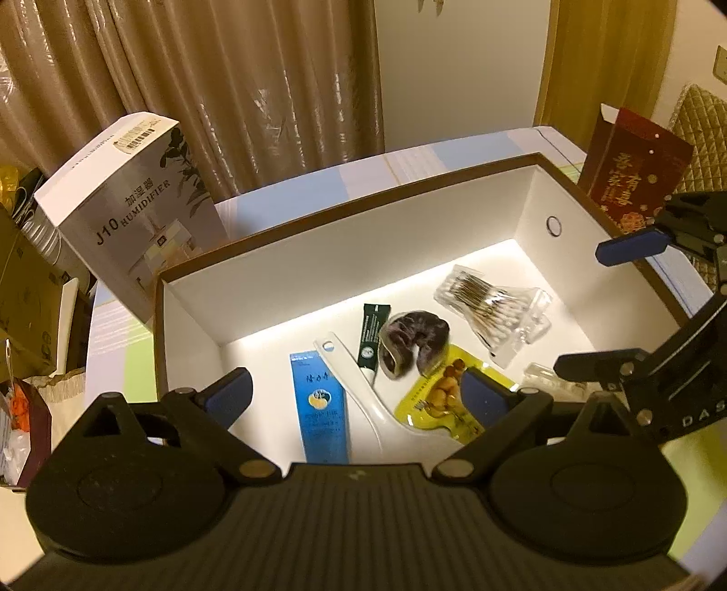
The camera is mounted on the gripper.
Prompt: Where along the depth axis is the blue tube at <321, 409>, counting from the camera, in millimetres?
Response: Around 254 millimetres.

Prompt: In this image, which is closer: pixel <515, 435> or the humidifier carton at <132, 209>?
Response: Pixel <515, 435>.

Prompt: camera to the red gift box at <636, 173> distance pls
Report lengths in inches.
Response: Roughly 10.4 inches.

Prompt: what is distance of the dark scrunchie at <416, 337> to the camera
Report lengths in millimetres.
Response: It's roughly 268 millimetres from the lens.

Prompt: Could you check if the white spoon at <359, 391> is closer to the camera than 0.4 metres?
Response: Yes.

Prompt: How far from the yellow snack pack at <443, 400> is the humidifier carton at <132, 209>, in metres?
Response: Roughly 0.294 metres.

